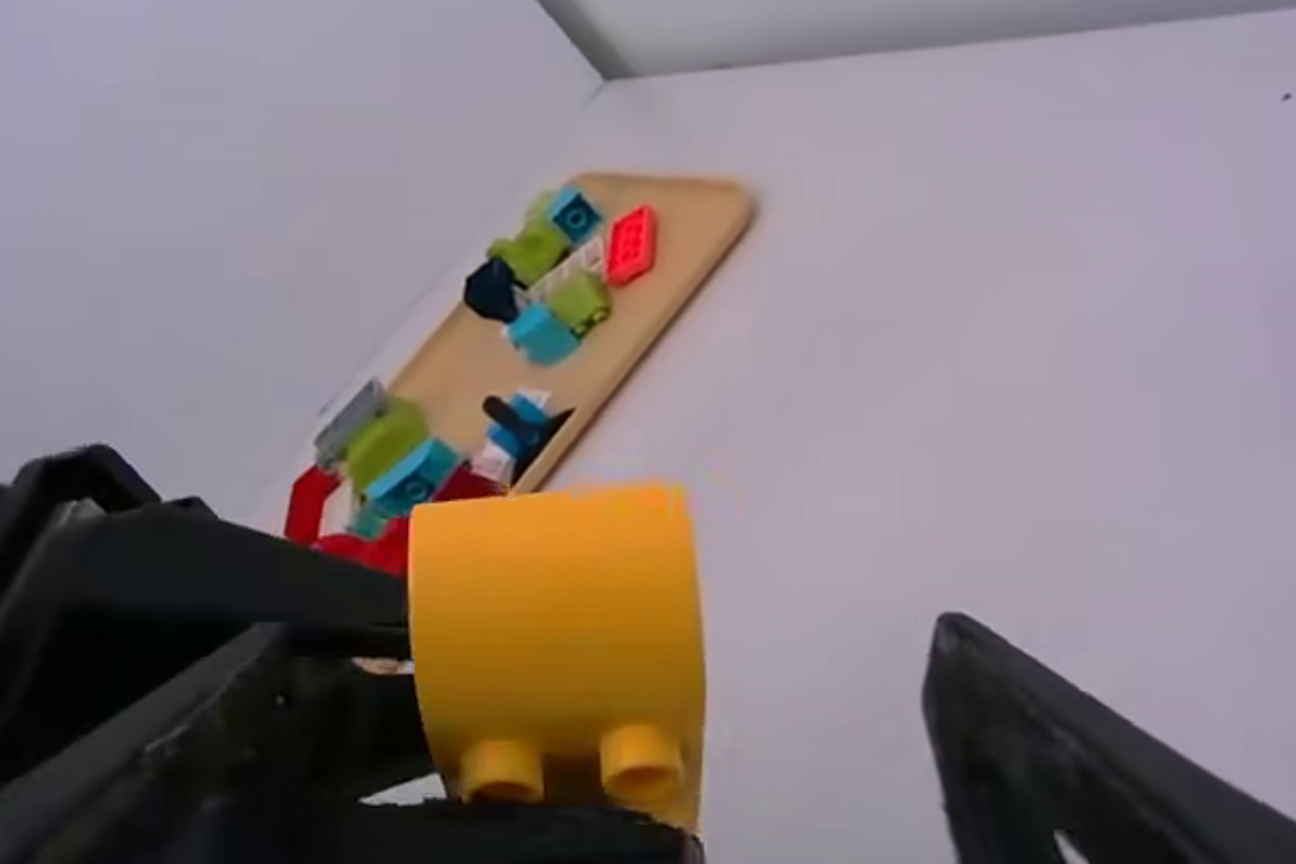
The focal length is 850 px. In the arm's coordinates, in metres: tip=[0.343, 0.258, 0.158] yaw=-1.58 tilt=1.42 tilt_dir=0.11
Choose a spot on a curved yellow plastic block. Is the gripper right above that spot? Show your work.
Curved yellow plastic block: at (556, 608)
Where the gripper would land: (613, 666)
Gap right in the picture ~ 0.001 m
Gap up in the picture ~ 0.002 m
Picture right, in the arm's axes = (cos(yaw), sin(yaw)) = (cos(-1.58), sin(-1.58)) = (-0.009, -1.000)
Picture up, in the arm's axes = (-sin(yaw), cos(yaw)) = (1.000, -0.009)
Move = gap right * picture right + gap up * picture up = 0.001 * (-0.009, -1.000) + 0.002 * (1.000, -0.009) = (0.002, -0.001) m
New position = tip + move = (0.343, 0.258) + (0.002, -0.001) = (0.345, 0.257) m
Distance to move = sqrt(0.002**2 + (-0.001)**2) = 0.002 m
Lined up (within 0.02 m)? 0.002 < 0.02, so yes
